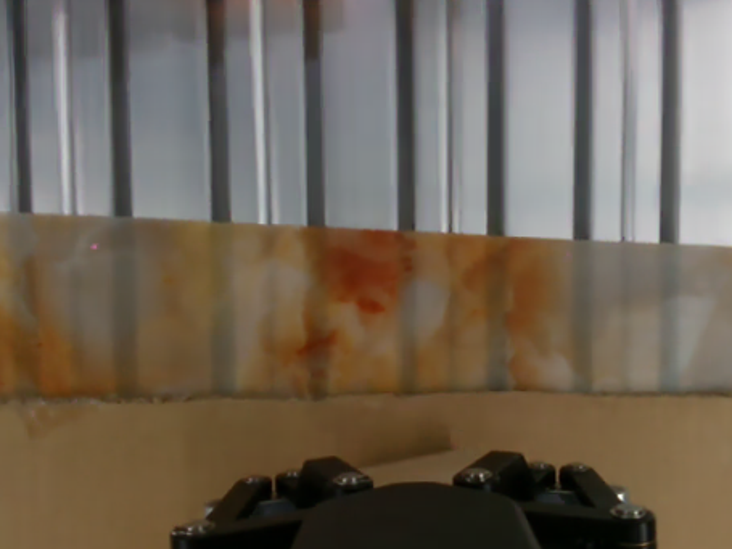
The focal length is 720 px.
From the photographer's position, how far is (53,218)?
31.3 cm

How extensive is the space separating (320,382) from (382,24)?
0.517 feet

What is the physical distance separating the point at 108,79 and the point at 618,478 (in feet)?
0.922

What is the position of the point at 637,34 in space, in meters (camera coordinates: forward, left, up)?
(0.321, -0.122, 0.108)

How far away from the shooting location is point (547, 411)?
12.63 inches

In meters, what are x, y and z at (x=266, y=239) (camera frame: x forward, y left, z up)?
(0.317, 0.043, 0.015)

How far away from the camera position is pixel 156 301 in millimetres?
316

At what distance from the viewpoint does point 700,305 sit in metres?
0.326

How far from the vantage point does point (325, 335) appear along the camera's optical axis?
0.319 meters

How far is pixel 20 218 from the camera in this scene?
31.3 cm

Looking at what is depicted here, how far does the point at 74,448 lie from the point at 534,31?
26.5 centimetres

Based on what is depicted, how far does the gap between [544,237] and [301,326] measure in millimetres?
115

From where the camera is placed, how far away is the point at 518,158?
0.321 meters

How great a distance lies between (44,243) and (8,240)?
0.046ft

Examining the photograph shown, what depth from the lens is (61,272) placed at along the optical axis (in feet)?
1.030

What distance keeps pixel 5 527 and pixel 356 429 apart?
5.86 inches

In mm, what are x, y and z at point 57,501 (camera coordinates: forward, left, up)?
(311, 127, -94)

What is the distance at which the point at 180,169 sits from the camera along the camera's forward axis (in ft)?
1.035
